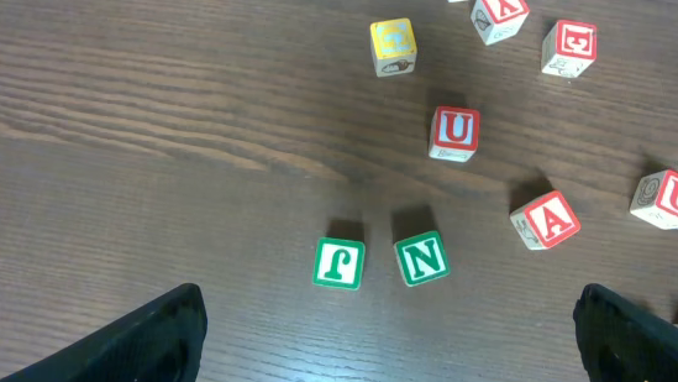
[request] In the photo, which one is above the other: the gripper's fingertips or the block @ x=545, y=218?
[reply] The block @ x=545, y=218
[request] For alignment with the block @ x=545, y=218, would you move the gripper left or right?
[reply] Right
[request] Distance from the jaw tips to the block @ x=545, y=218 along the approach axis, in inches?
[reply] Approx. 6.0 in
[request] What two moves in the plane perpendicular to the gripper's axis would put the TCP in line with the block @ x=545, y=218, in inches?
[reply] 4.2 in to the right, 3.0 in down
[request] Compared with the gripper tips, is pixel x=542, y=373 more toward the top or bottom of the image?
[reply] Bottom
